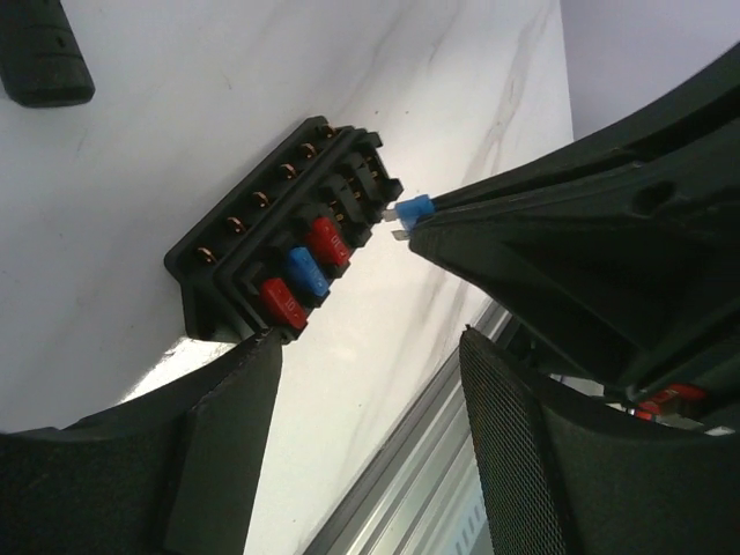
From the lens, the surface at column 621, row 150 is about 112 mm away.
The distance from the camera to the surface at column 257, row 315 is 144 mm.
The z-distance from the camera to the surface at column 51, row 510 is 51 mm.
The vector from the surface at column 434, row 519 to the surface at column 51, row 510 has a length of 302 mm.
Measured point to point, the surface at column 615, row 219 and the surface at column 615, row 275 are 26 mm apart.
The distance between the lens and the surface at column 434, row 519 is 308 mm.
